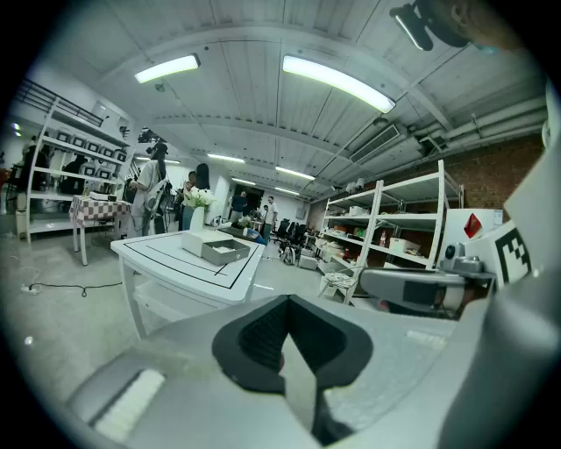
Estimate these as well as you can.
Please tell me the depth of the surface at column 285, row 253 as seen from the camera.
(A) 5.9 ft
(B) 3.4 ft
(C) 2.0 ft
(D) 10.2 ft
D
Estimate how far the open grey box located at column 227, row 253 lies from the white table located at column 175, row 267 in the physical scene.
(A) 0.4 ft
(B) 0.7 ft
B
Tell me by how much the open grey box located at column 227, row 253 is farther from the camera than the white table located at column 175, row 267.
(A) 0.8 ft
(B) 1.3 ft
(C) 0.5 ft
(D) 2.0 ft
C
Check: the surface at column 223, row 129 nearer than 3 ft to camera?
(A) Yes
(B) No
B
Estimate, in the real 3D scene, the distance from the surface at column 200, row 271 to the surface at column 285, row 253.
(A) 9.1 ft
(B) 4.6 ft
A
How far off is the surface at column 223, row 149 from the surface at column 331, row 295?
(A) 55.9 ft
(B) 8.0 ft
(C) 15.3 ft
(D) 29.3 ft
C
